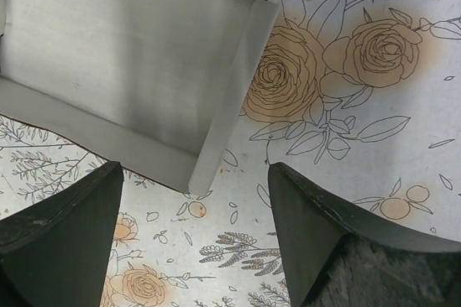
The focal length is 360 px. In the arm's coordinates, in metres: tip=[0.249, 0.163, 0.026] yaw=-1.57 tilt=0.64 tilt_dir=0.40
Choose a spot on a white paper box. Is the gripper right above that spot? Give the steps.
White paper box: pixel (110, 53)
Where the gripper would land: (194, 171)
Offset right in the image ~ -0.046 m
Offset up in the image ~ 0.045 m
Image right, in the arm's axes = (cos(yaw), sin(yaw)) = (cos(-1.57), sin(-1.57)) = (0.001, -1.000)
Image up, in the arm's axes = (-sin(yaw), cos(yaw)) = (1.000, 0.001)
Move = offset right * image right + offset up * image up = -0.046 * (0.001, -1.000) + 0.045 * (1.000, 0.001) = (0.045, 0.046) m
Goal = tip + move = (0.249, 0.163) + (0.045, 0.046) = (0.294, 0.209) m
Length of the move = sqrt(0.045**2 + 0.046**2) = 0.064 m
Lined up (within 0.02 m)? 0.064 >= 0.02, so no
